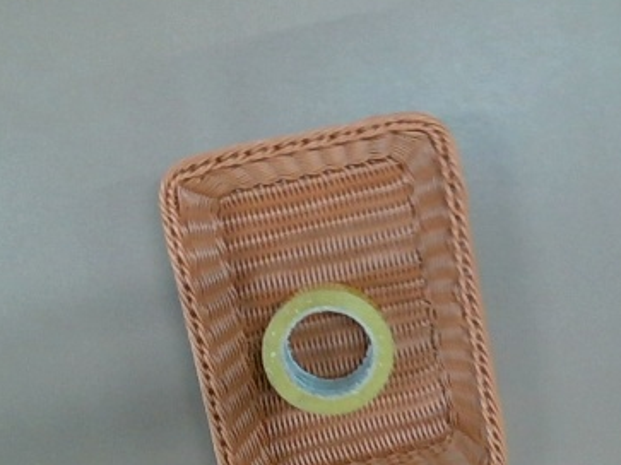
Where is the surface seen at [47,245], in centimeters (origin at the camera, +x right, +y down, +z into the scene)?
(-23.8, 1.2, 61.5)

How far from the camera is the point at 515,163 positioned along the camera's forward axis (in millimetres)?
582

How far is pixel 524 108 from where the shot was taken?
1.892 ft

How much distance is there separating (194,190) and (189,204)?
13 mm

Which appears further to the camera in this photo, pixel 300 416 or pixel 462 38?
pixel 300 416

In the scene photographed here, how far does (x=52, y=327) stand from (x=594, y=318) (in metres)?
0.500

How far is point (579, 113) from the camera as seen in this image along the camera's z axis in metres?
0.574

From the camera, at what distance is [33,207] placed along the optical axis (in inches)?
24.10

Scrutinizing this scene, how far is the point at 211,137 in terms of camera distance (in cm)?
59.7

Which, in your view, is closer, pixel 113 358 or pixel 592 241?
pixel 592 241

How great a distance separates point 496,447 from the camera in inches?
21.68

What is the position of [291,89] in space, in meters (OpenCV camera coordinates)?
(-0.016, -0.124, 0.589)

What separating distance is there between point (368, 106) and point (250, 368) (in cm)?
26.0

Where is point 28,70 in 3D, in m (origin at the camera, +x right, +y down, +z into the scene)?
(-0.245, -0.140, 0.601)

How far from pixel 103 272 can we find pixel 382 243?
0.837ft

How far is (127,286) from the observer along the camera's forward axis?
0.614 meters

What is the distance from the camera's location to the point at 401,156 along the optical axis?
0.570 meters

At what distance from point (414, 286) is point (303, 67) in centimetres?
21.6

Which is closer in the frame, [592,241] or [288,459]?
[592,241]

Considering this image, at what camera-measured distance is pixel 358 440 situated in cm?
61.6

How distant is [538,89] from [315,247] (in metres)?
0.239
